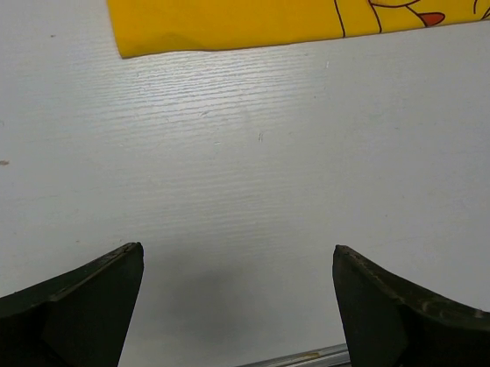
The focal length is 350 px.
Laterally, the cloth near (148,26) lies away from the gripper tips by 3 in to the left.
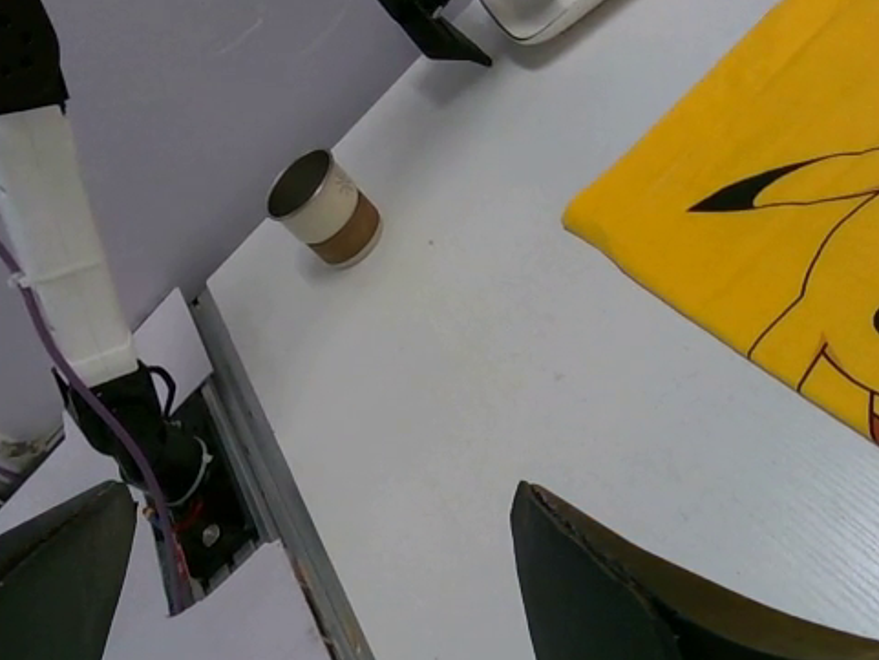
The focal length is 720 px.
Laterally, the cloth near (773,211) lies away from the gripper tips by 10 in to the right.
